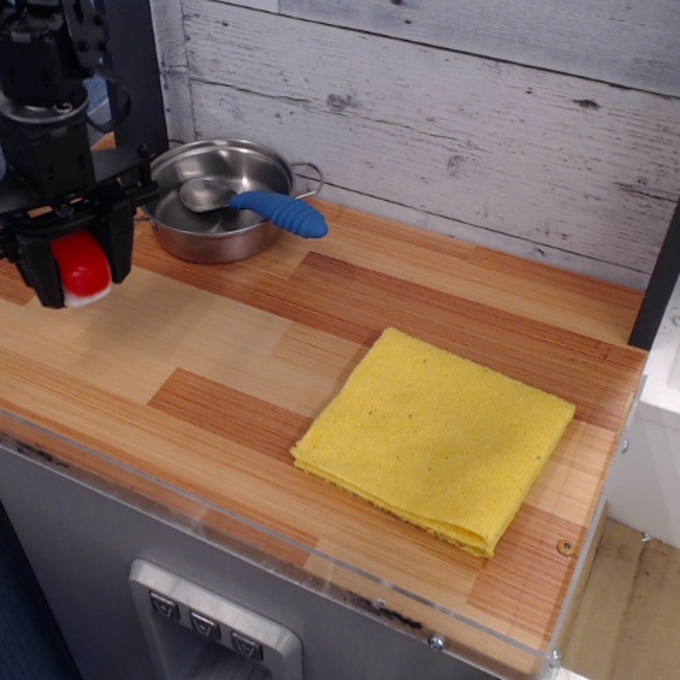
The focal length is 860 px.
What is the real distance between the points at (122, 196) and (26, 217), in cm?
4.9
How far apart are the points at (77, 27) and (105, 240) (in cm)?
12.6
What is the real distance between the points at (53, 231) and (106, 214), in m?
0.03
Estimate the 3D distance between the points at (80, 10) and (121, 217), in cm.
10.7
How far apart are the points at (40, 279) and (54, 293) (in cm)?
1.4
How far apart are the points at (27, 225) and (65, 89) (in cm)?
7.4
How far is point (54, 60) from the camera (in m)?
0.37
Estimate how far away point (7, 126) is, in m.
0.41
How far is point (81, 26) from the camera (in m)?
0.37
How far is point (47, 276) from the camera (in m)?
0.43
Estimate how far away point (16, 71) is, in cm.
37.2
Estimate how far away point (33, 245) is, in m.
0.42
